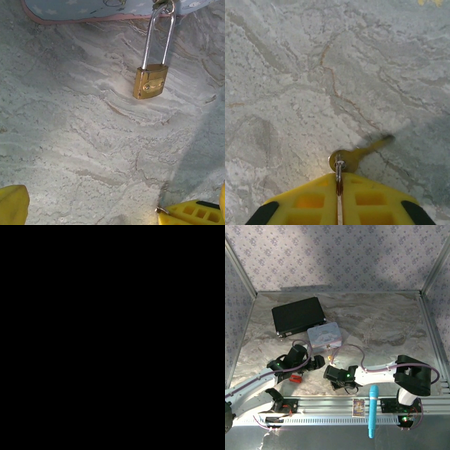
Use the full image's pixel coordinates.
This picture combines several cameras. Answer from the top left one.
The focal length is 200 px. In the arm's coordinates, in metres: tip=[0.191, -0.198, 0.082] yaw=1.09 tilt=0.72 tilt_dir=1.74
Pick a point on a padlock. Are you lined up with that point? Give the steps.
Padlock: at (150, 84)
Going straight down, the gripper lands at: (68, 163)
Error right in the image ≈ 0.063 m
Error up in the image ≈ 0.060 m
Image right, in the arm's axes = (cos(yaw), sin(yaw)) = (cos(1.09), sin(1.09)) = (0.462, 0.887)
Image up, in the arm's axes = (-sin(yaw), cos(yaw)) = (-0.887, 0.462)
Move = error right × image right + error up × image up = 0.063 × (0.462, 0.887) + 0.060 × (-0.887, 0.462) = (-0.024, 0.084) m
New position = tip + move = (0.191, -0.198) + (-0.024, 0.084) = (0.167, -0.114) m
Distance to move = √((-0.024)² + 0.084²) = 0.087 m
Lined up (within 0.02 m)? 0.087 ≥ 0.02, so no
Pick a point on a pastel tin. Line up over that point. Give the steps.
Pastel tin: at (81, 6)
Going straight down, the gripper lands at: (68, 163)
Error right in the image ≈ -0.003 m
Error up in the image ≈ 0.100 m
Image right, in the arm's axes = (cos(yaw), sin(yaw)) = (cos(1.09), sin(1.09)) = (0.462, 0.887)
Image up, in the arm's axes = (-sin(yaw), cos(yaw)) = (-0.887, 0.462)
Move = error right × image right + error up × image up = -0.003 × (0.462, 0.887) + 0.100 × (-0.887, 0.462) = (-0.090, 0.044) m
New position = tip + move = (0.191, -0.198) + (-0.090, 0.044) = (0.101, -0.154) m
Distance to move = √((-0.090)² + 0.044²) = 0.100 m
Lined up to begin with (within 0.02 m)? 0.100 ≥ 0.02, so no
